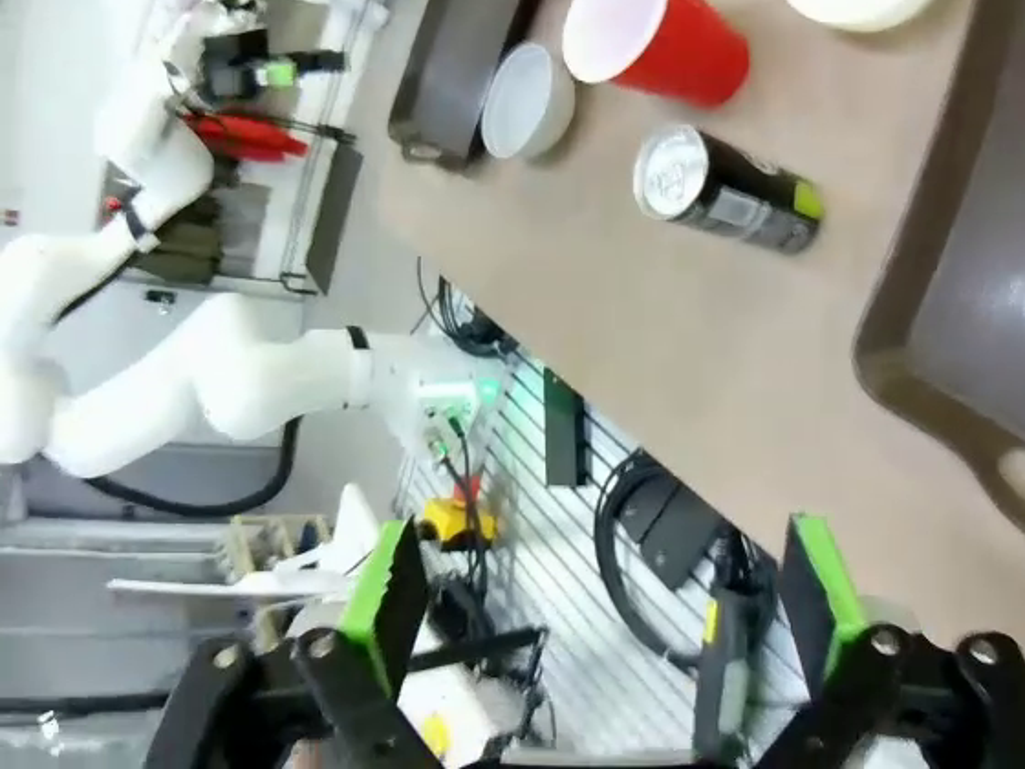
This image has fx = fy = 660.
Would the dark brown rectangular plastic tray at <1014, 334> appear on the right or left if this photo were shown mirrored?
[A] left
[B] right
A
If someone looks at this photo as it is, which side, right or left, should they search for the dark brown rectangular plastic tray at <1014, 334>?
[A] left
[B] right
B
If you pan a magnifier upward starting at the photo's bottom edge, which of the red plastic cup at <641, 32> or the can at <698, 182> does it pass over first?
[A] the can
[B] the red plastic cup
A
